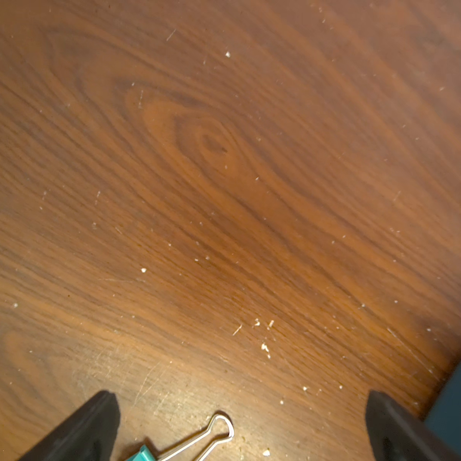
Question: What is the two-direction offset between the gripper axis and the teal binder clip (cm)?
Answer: left by 3.2 centimeters / down by 11.2 centimeters

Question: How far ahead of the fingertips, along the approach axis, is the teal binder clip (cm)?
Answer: 4.5 centimeters

